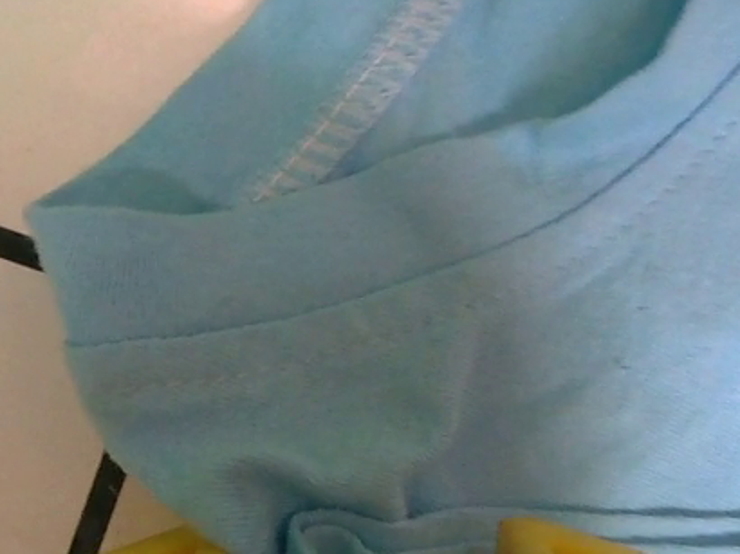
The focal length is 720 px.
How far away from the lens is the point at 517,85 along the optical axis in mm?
104

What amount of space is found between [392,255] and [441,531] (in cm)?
3.6

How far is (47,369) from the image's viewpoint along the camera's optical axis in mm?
95

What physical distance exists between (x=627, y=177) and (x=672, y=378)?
30 millimetres

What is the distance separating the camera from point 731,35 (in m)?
0.107

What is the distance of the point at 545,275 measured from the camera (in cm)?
9.8

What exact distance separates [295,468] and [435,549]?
0.072ft

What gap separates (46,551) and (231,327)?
0.137 ft

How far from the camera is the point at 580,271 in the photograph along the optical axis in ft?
0.328

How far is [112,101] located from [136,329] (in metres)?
0.034

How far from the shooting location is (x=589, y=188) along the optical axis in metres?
0.102

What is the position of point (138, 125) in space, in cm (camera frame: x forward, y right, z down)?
(9.8, -3.2, -2.1)

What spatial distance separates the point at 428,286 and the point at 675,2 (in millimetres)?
58

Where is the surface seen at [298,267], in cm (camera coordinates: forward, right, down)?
(9.0, -0.9, -0.1)

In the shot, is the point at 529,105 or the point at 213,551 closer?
the point at 213,551

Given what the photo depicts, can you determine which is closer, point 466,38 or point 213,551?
point 213,551

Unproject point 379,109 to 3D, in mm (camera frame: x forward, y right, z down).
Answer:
(98, 1, -23)

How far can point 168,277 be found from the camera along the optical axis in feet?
0.283

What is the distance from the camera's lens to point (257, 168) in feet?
0.309

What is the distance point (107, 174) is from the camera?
9.5 centimetres

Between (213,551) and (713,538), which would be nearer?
(213,551)
